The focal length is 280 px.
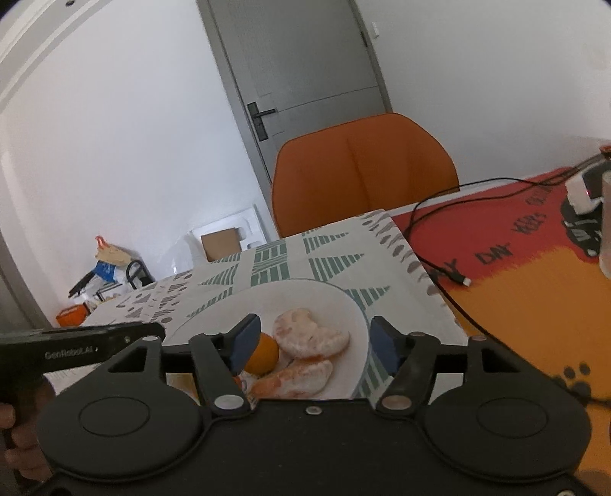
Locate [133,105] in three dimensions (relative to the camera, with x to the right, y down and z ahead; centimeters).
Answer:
(-114.8, -93.5, 136.5)

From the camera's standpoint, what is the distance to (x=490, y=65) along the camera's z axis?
1.906 feet

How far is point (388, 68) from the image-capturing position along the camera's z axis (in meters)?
1.294

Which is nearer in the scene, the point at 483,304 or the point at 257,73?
the point at 483,304

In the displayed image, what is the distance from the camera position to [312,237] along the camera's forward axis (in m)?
0.478

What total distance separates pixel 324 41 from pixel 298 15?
0.795 feet

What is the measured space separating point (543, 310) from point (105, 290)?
7.567ft

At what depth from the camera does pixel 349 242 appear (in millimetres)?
418

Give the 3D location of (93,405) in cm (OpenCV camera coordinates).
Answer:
(-5.0, 3.5, 4.3)

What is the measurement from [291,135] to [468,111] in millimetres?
1010

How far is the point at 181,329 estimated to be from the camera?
0.276 meters

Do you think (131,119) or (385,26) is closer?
(385,26)

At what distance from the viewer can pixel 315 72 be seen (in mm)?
1399

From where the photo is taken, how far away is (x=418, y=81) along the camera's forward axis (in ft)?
3.508

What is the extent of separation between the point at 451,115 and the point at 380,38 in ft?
2.270

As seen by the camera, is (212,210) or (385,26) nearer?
(385,26)

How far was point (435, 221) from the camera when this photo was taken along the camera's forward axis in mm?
411

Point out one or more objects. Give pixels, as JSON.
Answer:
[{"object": "small orange", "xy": [262, 354]}]
